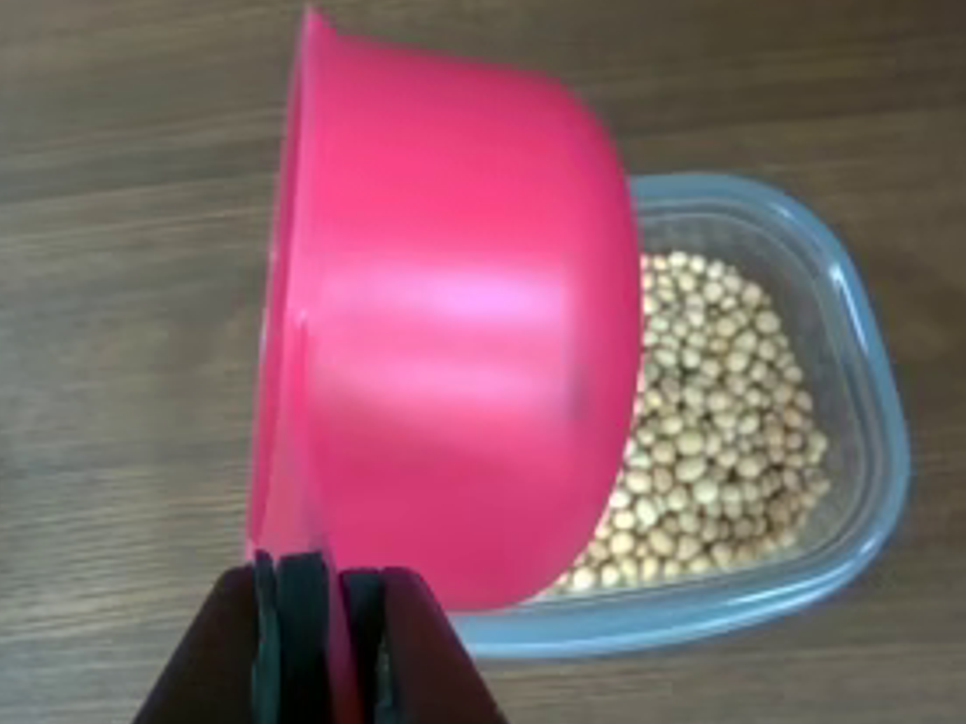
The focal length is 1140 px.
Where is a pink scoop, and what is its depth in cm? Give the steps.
Pixel: (449, 365)
Edges: (271, 296), (639, 345)
Span in pixels = sqrt((639 - 271)^2 + (345 - 296)^2) = 371 px
Physical span: about 4.8 cm
Depth = focal length * physical span / span in pixels = 1140 * 4.8 / 371 = 14.7 cm
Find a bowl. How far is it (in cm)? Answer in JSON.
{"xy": [722, 215], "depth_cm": 32.2}
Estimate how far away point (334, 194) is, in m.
0.139
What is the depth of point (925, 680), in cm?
33.2
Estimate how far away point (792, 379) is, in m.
0.326
